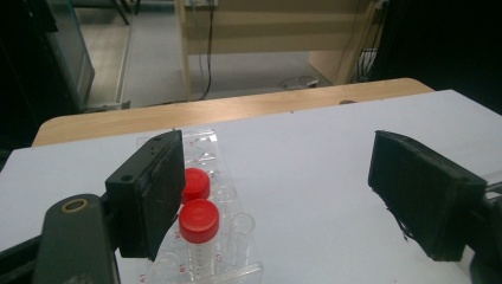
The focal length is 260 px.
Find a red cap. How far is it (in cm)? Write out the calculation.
Location: (199, 215)
Endpoints: (198, 199), (198, 243)
Size in pixels = 243 - 199 = 44 px
Real size ≈ 2.2 cm
Distance = focal length * real size / size in pixels = 260 * 2.2 / 44 = 13.0 cm
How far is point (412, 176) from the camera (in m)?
0.083
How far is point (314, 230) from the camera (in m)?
0.271
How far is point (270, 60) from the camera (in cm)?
228.7
